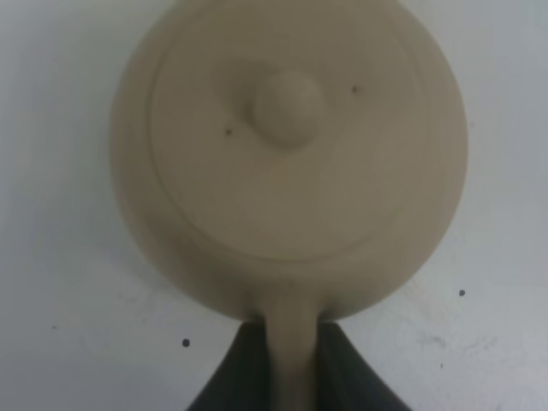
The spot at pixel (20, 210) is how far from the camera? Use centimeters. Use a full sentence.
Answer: Measured from the camera, the spot at pixel (20, 210) is 20.1 centimetres away.
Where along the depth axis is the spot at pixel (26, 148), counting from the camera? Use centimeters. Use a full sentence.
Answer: The z-distance from the camera to the spot at pixel (26, 148) is 19.8 centimetres.
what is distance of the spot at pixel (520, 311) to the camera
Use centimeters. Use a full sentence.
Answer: The spot at pixel (520, 311) lies at roughly 20.7 centimetres from the camera.
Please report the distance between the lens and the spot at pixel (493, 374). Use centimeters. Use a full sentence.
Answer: From the look of it, the spot at pixel (493, 374) is 21.0 centimetres from the camera.
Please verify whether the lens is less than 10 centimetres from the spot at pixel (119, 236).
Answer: no
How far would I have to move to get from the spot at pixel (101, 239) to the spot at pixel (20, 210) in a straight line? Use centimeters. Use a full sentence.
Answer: The 3D distance between the spot at pixel (101, 239) and the spot at pixel (20, 210) comes to 3.2 centimetres.
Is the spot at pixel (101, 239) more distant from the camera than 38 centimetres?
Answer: no
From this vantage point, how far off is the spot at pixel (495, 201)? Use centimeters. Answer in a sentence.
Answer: The camera's distance to the spot at pixel (495, 201) comes out to 20.1 centimetres.
